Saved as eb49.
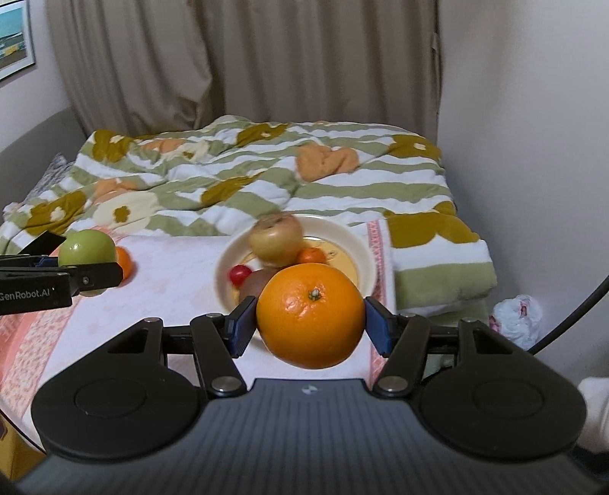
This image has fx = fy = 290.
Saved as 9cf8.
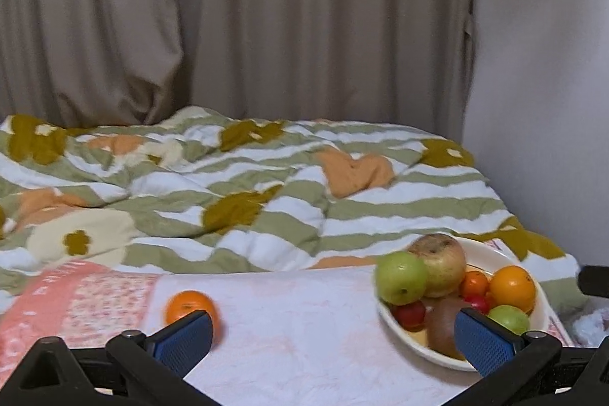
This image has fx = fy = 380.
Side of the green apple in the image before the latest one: left.
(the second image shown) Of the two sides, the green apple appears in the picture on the right.
